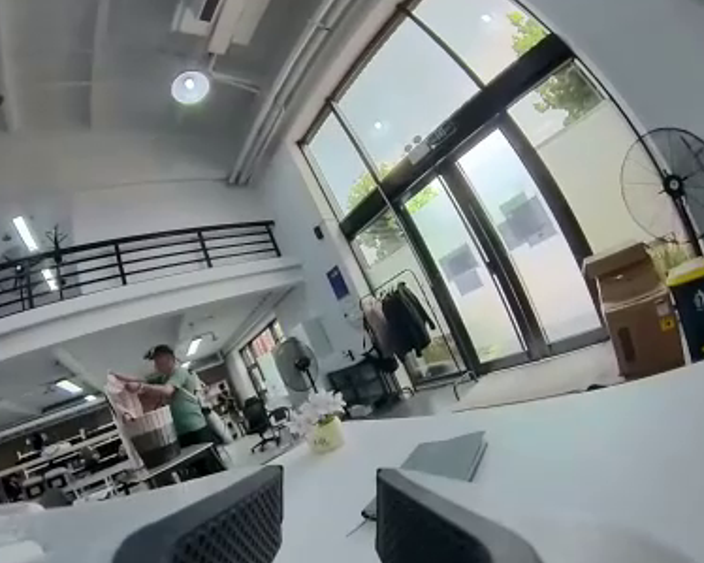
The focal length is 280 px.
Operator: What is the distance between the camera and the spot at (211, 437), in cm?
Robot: 221.6 cm
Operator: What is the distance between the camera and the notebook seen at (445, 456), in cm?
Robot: 42.1 cm
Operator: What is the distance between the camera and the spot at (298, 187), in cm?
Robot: 451.5 cm
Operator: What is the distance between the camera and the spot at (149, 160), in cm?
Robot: 407.9 cm
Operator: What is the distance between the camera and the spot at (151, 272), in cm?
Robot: 355.4 cm
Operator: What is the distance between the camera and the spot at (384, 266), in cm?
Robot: 398.2 cm
